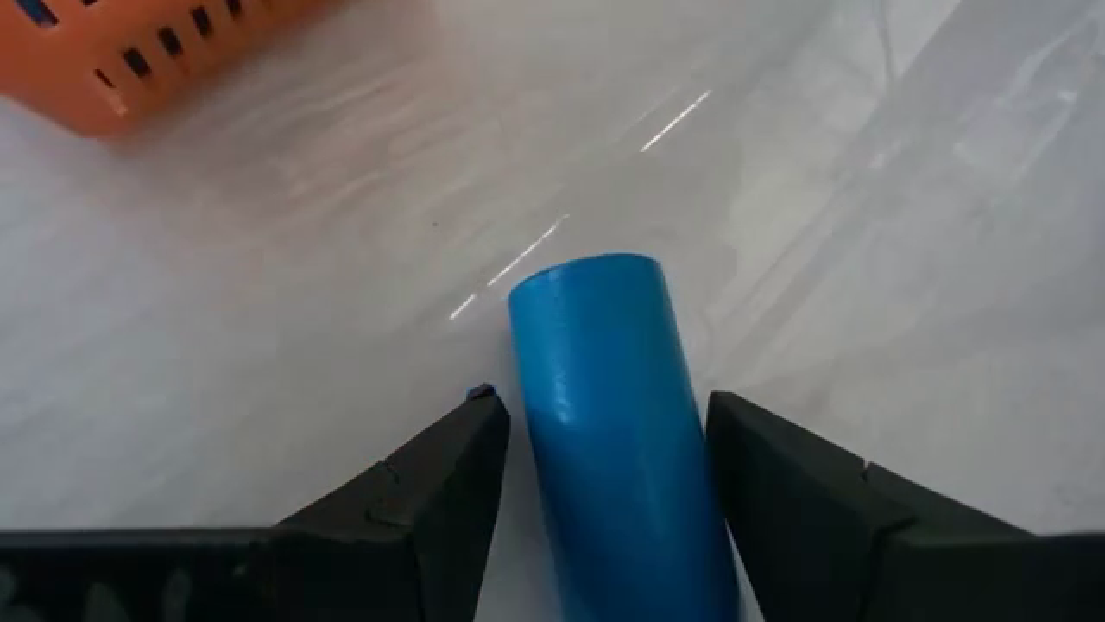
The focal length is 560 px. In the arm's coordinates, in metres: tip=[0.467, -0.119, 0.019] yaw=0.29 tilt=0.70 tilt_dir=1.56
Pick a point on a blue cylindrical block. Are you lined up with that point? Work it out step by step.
Blue cylindrical block: pixel (615, 431)
Where the gripper would land if it went straight down: (608, 414)
Gap right in the picture ≈ -0.005 m
Gap up in the picture ≈ -0.005 m
Picture right, in the arm's axes = (cos(yaw), sin(yaw)) = (cos(0.29), sin(0.29)) = (0.958, 0.286)
Picture up, in the arm's axes = (-sin(yaw), cos(yaw)) = (-0.286, 0.958)
Move = gap right × picture right + gap up × picture up = -0.005 × (0.958, 0.286) + (-0.005) × (-0.286, 0.958) = (-0.003, -0.006) m
New position = tip + move = (0.467, -0.119) + (-0.003, -0.006) = (0.464, -0.125) m
Length of the move = √((-0.003)² + (-0.006)²) = 0.007 m
Lined up (within 0.02 m)? 0.007 < 0.02, so yes
